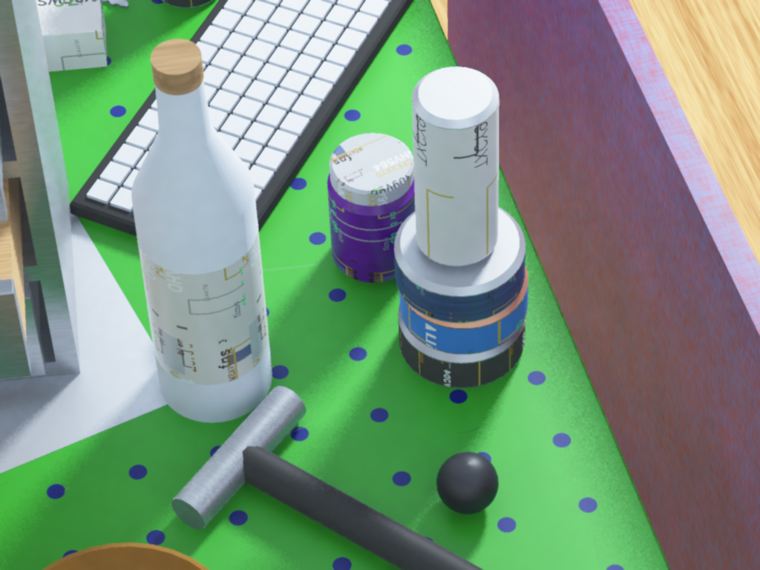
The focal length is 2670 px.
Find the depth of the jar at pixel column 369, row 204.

5.8 feet

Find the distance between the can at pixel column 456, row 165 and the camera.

5.4 feet

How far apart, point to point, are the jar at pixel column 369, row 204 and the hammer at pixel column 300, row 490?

0.7 feet

